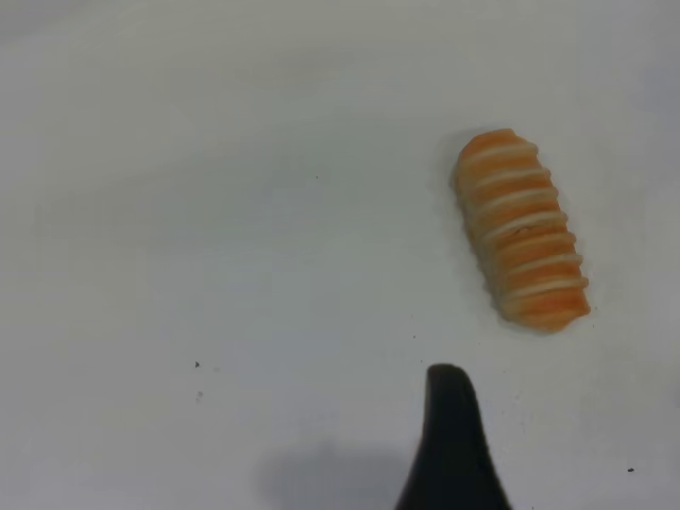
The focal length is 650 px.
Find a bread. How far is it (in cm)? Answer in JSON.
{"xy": [515, 220], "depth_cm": 41.3}
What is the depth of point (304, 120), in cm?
49.1
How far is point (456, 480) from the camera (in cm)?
8.9
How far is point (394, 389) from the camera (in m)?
0.418
